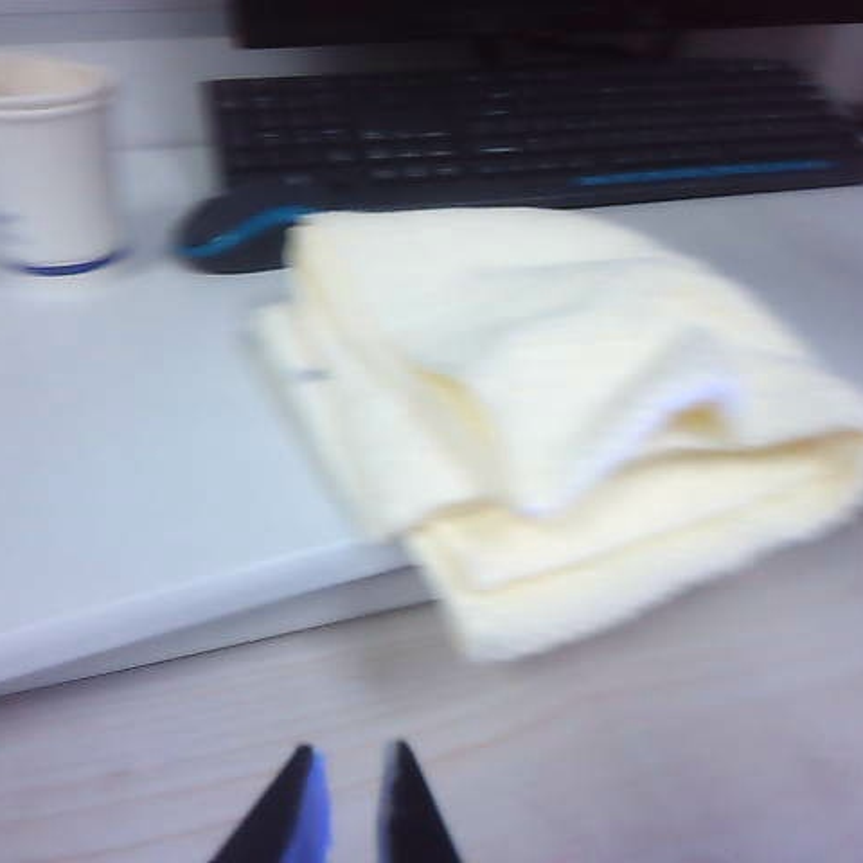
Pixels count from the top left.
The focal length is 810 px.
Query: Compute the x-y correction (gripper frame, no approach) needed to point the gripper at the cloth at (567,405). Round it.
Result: right: 0.05 meters; down: 0.04 meters
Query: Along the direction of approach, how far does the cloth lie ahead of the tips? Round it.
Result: 0.16 meters
